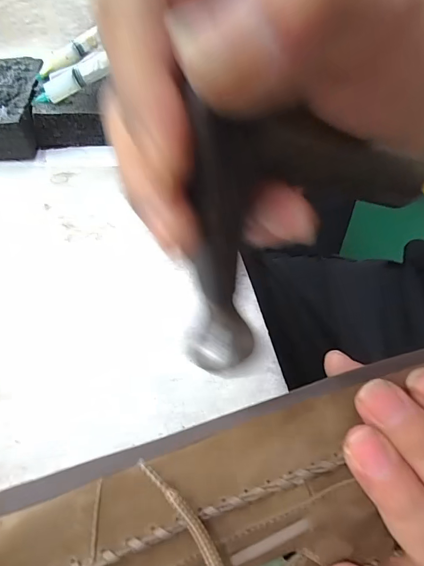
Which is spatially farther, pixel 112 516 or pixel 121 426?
pixel 121 426

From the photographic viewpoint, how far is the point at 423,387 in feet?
0.464

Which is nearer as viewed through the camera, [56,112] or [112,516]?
[112,516]

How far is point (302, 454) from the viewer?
0.448 ft

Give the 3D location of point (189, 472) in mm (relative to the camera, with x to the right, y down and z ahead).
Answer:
(-9, 75, 135)

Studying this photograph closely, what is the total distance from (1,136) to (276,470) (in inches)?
13.81

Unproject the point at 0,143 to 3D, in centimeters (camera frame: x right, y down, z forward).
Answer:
(-19.2, -12.4, 33.2)

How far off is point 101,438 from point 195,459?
9.1 centimetres

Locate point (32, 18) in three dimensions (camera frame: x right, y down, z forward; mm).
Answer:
(-253, -364, 535)

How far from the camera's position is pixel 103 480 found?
0.131m

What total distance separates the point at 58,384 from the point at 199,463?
125 millimetres

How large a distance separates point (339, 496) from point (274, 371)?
0.116 m

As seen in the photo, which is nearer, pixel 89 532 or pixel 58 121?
pixel 89 532

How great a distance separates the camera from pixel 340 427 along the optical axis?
14.1 centimetres

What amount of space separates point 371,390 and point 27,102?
1.219ft

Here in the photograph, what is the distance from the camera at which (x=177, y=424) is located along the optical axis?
215 mm

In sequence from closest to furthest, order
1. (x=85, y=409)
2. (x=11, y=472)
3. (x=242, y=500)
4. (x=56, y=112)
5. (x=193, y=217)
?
(x=193, y=217) < (x=242, y=500) < (x=11, y=472) < (x=85, y=409) < (x=56, y=112)

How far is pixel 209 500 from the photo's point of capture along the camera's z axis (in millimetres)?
128

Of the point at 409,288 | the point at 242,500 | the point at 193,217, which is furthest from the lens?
the point at 409,288

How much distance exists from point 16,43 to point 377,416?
0.608m

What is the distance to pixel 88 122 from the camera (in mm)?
355

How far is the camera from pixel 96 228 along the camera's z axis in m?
0.304

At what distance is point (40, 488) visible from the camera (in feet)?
0.427
